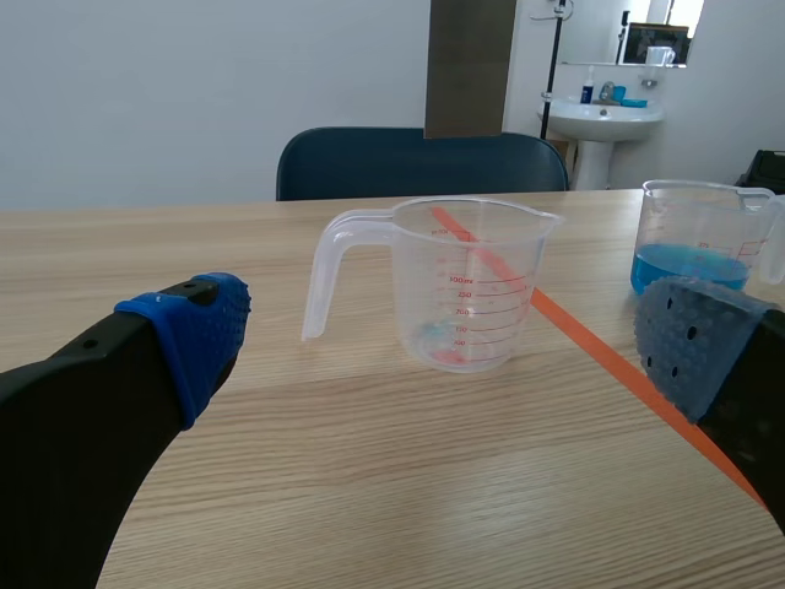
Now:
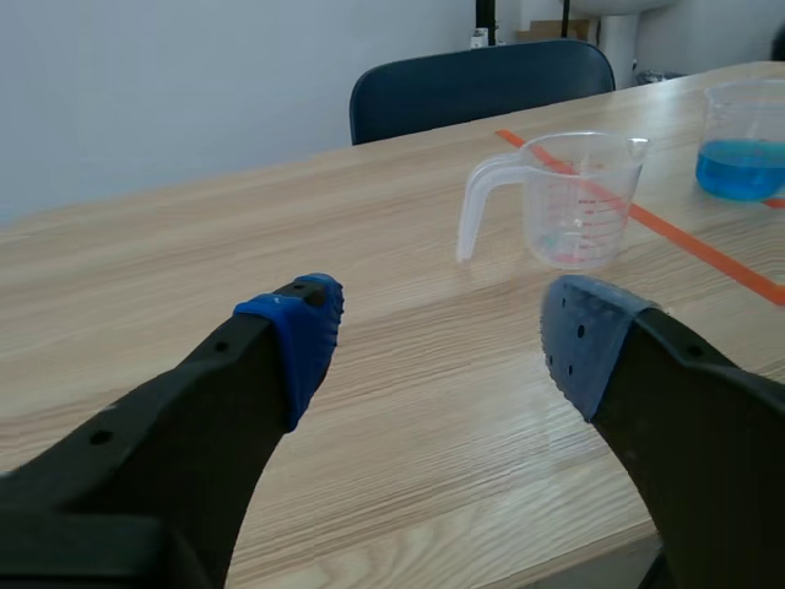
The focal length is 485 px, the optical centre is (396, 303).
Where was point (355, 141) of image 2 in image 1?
[278, 199]
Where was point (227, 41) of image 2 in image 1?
[203, 97]
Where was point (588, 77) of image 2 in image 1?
[540, 174]
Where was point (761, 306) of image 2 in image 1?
[689, 460]
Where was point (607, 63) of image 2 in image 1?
[562, 164]
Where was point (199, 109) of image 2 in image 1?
[160, 157]
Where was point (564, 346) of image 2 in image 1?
on the gripper
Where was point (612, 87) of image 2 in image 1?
[564, 187]
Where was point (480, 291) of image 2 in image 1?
[315, 384]
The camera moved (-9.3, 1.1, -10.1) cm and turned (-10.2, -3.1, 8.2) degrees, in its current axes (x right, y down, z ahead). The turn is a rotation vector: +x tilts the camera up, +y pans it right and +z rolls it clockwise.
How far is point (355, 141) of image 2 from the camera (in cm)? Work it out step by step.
In image 1: (278, 199)
Lens distortion: small
Corrected for the turn = (278, 199) rotated by (10.2, 3.1, -8.2) degrees = (280, 124)
Shift in x = 280 - 355 = -75 px
Pixels from centre = 280 - 396 = -116 px
Depth = (focal length * move right - pixels from centre * move ahead) / shift = (485 * (-9.3) - (-116) * (-10.1)) / (-75) = (-4510.5 - 1171.6) / (-75) = -5682.1 / (-75) = 75.8 cm
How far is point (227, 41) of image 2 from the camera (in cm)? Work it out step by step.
In image 1: (203, 97)
Lens distortion: small
Corrected for the turn = (203, 97) rotated by (10.2, 3.1, -8.2) degrees = (181, 23)
Shift in x = 181 - 227 = -46 px
Pixels from centre = 181 - 396 = -215 px
Depth = (focal length * move right - pixels from centre * move ahead) / shift = (485 * (-9.3) - (-215) * (-10.1)) / (-46) = (-4510.5 - 2171.5) / (-46) = -6682 / (-46) = 145.3 cm
